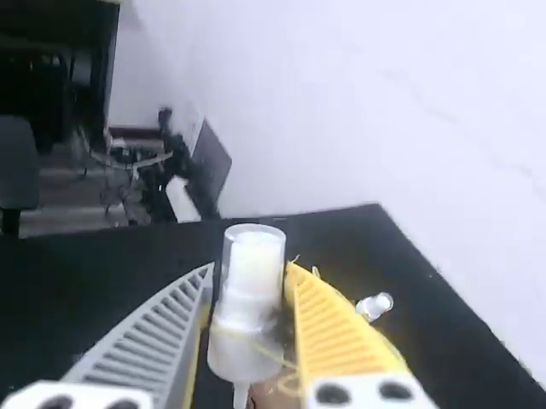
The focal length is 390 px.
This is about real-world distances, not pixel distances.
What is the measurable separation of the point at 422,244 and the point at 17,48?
1781 mm

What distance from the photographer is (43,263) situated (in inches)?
18.72

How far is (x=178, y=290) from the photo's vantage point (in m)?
0.106

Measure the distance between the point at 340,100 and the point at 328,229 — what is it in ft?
1.083

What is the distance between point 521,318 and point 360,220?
295mm

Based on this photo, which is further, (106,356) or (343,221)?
(343,221)

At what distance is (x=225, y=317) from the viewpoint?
0.122 m

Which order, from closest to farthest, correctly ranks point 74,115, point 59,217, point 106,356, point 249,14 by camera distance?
1. point 106,356
2. point 249,14
3. point 59,217
4. point 74,115

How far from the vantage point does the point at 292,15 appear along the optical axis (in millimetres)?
983

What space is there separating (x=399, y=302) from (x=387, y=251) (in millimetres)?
113

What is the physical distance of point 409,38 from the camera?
70.2 cm

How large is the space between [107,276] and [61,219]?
1.196 metres

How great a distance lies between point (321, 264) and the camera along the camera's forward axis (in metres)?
0.624

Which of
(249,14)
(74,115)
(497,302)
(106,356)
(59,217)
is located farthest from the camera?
(74,115)

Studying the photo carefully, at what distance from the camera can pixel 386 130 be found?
769mm

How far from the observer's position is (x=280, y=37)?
1.036 meters

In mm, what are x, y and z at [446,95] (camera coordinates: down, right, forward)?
(-175, 309, 655)

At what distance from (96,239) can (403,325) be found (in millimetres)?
457

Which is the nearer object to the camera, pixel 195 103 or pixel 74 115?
pixel 195 103

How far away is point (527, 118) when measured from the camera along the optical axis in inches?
21.85

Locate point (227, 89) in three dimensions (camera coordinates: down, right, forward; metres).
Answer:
(-0.376, -0.121, 1.324)

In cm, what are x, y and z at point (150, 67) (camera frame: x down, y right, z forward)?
(-62.6, -53.5, 185.5)

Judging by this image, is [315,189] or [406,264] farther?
[315,189]
